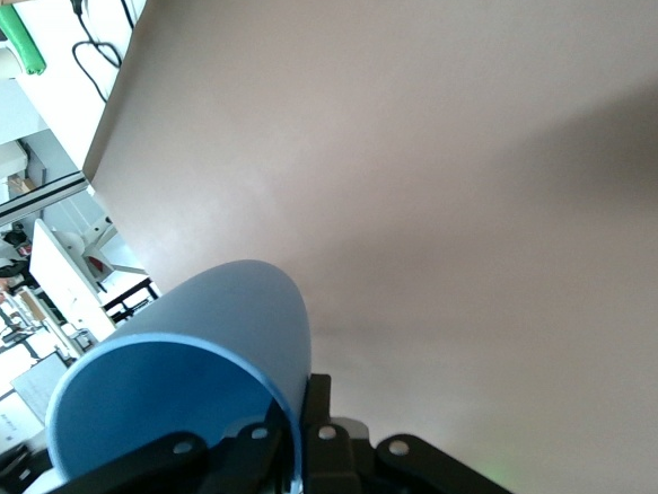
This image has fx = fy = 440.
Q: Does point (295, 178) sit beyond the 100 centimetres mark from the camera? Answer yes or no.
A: no
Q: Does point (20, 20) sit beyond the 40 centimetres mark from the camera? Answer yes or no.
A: yes
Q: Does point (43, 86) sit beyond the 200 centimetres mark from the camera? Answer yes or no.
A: no
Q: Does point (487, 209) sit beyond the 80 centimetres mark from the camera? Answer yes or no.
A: no
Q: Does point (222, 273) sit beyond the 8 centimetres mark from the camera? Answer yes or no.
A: yes
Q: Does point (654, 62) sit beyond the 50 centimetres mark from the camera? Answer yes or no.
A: no
